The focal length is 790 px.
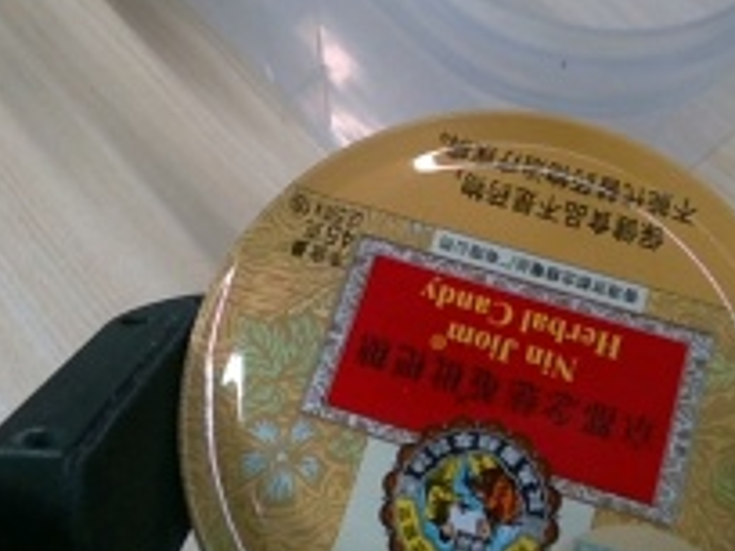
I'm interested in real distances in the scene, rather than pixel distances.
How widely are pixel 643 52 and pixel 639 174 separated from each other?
0.175m

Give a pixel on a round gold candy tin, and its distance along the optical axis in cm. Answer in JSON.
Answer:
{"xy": [506, 426], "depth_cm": 7.6}

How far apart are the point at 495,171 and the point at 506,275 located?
0.012 meters

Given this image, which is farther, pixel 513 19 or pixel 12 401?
pixel 513 19

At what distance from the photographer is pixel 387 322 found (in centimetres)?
7.9

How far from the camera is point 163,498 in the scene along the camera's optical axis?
0.082m

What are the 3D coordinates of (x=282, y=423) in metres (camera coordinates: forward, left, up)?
(0.078, 0.008, -0.015)

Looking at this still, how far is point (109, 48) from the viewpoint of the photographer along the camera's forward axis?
241mm

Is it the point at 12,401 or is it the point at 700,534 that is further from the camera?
the point at 12,401

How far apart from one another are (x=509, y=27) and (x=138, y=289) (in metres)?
0.136

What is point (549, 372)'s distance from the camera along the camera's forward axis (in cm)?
7.7

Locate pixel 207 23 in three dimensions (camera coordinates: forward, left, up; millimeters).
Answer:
(244, 49, 77)

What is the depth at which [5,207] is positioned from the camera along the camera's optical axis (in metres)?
0.221

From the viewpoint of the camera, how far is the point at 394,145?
8.4cm

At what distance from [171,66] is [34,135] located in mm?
44

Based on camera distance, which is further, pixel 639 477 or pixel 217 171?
pixel 217 171

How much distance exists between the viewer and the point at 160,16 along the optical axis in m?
0.245

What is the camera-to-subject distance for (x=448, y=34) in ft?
0.790
